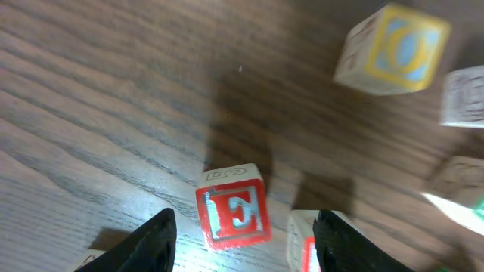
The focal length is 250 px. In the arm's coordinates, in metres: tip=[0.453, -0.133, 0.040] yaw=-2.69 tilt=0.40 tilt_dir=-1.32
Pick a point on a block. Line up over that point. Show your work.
Block: at (231, 192)
Spot straight below the gripper: (239, 211)
Error right in the image ~ -0.003 m
Error up in the image ~ 0.009 m
Image right, in the arm's axes = (cos(yaw), sin(yaw)) = (cos(-2.69), sin(-2.69)) = (-0.900, -0.436)
Image up, in the arm's axes = (-sin(yaw), cos(yaw)) = (0.436, -0.900)
Move = error right * image right + error up * image up = -0.003 * (-0.900, -0.436) + 0.009 * (0.436, -0.900) = (0.007, -0.007) m
Goal = tip + move = (0.453, -0.133) + (0.007, -0.007) = (0.460, -0.140) m
Distance to move = sqrt(0.007**2 + (-0.007)**2) = 0.010 m
Lined up before moving (within 0.02 m)? 0.010 < 0.02, so yes
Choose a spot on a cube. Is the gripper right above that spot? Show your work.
Cube: at (463, 109)
Spot straight below the gripper: (239, 211)
Error right in the image ~ 0.116 m
Error up in the image ~ 0.047 m
Image right, in the arm's axes = (cos(yaw), sin(yaw)) = (cos(-2.69), sin(-2.69)) = (-0.900, -0.436)
Image up, in the arm's axes = (-sin(yaw), cos(yaw)) = (0.436, -0.900)
Move = error right * image right + error up * image up = 0.116 * (-0.900, -0.436) + 0.047 * (0.436, -0.900) = (-0.084, -0.093) m
Goal = tip + move = (0.453, -0.133) + (-0.084, -0.093) = (0.369, -0.226) m
Distance to move = sqrt((-0.084)**2 + (-0.093)**2) = 0.125 m
Lined up (within 0.02 m)? 0.125 >= 0.02, so no
